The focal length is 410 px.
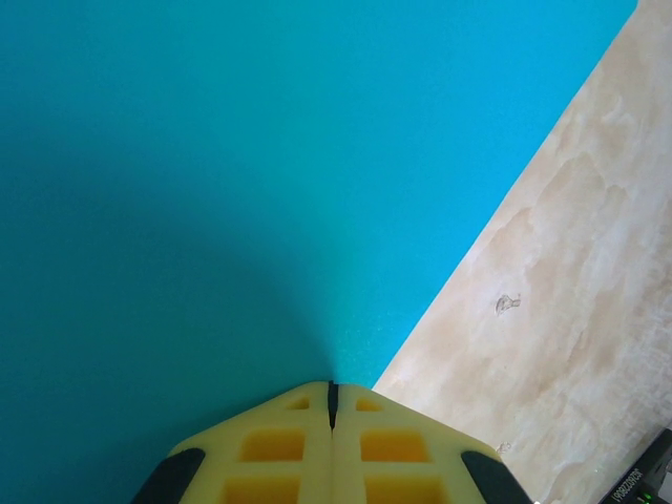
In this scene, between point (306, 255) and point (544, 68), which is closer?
point (306, 255)

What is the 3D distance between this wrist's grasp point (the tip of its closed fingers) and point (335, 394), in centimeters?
1.1

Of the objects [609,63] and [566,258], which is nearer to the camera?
[609,63]

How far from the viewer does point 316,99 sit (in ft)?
0.22

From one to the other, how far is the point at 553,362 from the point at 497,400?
0.04 meters

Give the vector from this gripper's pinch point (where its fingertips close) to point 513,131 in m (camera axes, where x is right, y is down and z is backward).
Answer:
(0.043, -0.064, -0.005)

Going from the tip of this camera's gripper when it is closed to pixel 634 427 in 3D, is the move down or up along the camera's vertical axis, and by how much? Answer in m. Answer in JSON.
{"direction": "down", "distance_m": 0.089}

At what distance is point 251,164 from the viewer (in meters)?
0.07

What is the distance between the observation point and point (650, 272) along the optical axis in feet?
0.69

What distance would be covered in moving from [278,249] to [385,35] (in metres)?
0.04

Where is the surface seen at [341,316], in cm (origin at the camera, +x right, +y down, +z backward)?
(0.3, 1.3, -8.7)

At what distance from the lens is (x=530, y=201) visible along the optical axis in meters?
0.12

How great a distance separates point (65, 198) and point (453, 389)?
115mm

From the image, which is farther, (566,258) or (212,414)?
(566,258)

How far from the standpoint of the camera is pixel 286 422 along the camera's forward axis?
0.07 m

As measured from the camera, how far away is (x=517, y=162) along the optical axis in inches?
4.10

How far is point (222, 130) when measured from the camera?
61 mm

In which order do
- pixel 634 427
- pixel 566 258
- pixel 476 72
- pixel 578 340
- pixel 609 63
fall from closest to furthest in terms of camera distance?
1. pixel 476 72
2. pixel 609 63
3. pixel 566 258
4. pixel 578 340
5. pixel 634 427

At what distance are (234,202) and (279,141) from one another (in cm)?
1.2

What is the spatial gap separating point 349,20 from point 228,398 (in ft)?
0.23

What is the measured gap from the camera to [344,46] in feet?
0.22

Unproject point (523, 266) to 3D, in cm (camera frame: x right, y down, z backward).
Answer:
(6.2, 0.3, -13.1)

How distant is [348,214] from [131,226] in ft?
0.12

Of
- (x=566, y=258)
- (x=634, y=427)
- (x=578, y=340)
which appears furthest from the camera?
(x=634, y=427)

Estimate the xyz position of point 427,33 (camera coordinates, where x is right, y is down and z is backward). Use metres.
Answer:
(0.018, -0.041, -0.076)

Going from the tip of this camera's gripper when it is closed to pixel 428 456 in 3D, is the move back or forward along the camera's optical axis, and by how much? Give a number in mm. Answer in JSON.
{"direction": "back", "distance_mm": 30}

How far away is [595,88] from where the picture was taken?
126mm
